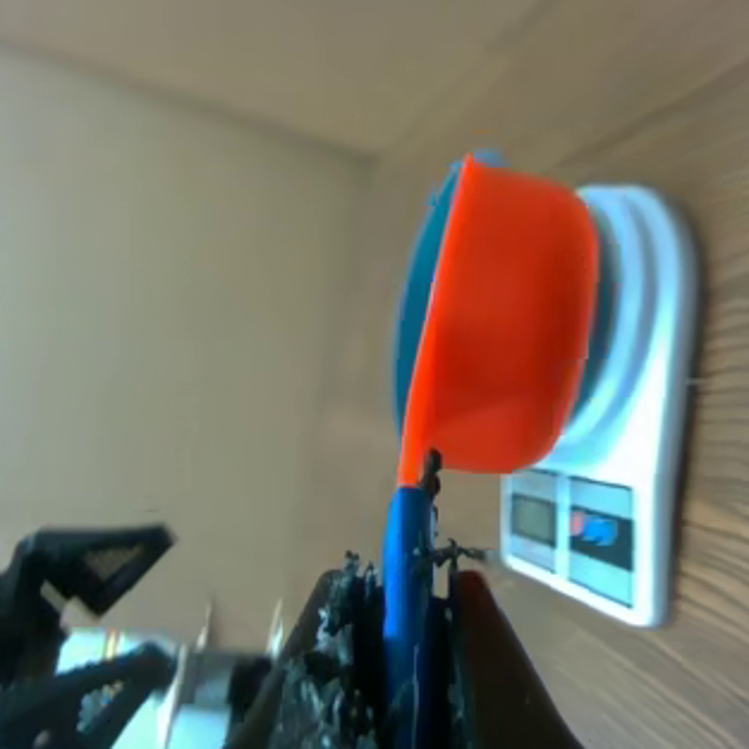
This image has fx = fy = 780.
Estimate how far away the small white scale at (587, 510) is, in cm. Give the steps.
Actual size ~ 21.2 cm
Opposite edges: (581, 598), (621, 188)
Size in the image = sqrt((621 - 581)**2 + (598 - 188)**2) = 412 px
Depth = focal length * actual size / size in the image = 780 * 21.2 / 412 = 40.1 cm
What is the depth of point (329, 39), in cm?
80.6
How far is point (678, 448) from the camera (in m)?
0.361
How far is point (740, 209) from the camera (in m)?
0.364
